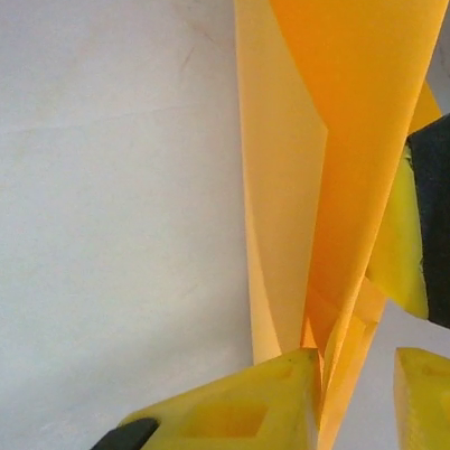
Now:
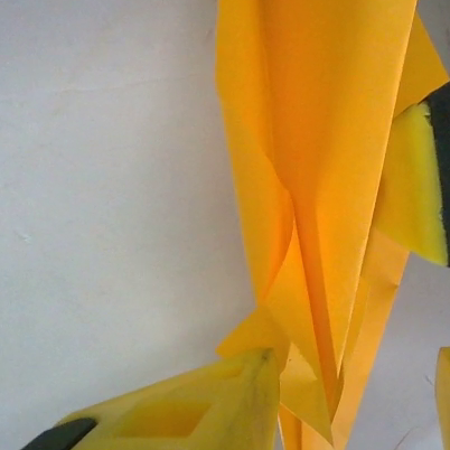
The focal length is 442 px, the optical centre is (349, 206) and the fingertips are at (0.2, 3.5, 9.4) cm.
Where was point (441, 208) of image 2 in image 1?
[422, 258]
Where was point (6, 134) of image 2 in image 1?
out of view
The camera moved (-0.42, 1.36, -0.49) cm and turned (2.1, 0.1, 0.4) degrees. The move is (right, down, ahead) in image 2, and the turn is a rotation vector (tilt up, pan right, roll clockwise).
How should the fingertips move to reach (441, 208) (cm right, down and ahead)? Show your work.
In image 1: (422, 258)
Lens distortion: small
Without the rotation = (422, 258) rotated by (-2.1, -0.1, -0.4) degrees = (422, 274)
Parallax in y = 274 - 208 = 66 px
Pixels from centre = 274 - 206 = 68 px
Depth = (focal length * move down - pixels from centre * move ahead) / parallax = (442 * 1.36 - 68 * (-0.49)) / 66 = (601.12 - (-33.32)) / 66 = 634.44 / 66 = 9.6 cm
Right of the camera = (x - centre x) * depth / focal length = (441 - 349) * 9.6 / 442 = 2.0 cm
Down from the camera = (y - centre y) * depth / focal length = (208 - 206) * 9.6 / 442 = 0.0 cm
Offset = (right, down, depth) - fingertips = (2.0, 0.0, 9.6) - (0.2, 3.5, 9.4) = (1.8, -3.5, 0.2) cm
Between the fingers? no
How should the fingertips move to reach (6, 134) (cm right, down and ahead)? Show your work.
In image 1: out of view, so can't triangulate
Depth ~ 9.5 cm
Right of the camera = (x - centre x) * depth / focal length = (6 - 349) * 9.5 / 442 = -7.4 cm
Down from the camera = (y - centre y) * depth / focal length = (134 - 206) * 9.5 / 442 = -1.5 cm
Offset = (right, down, depth) - fingertips = (-7.4, -1.5, 9.5) - (0.2, 3.5, 9.4) = (-7.6, -5.0, 0.1) cm
Between the fingers? no
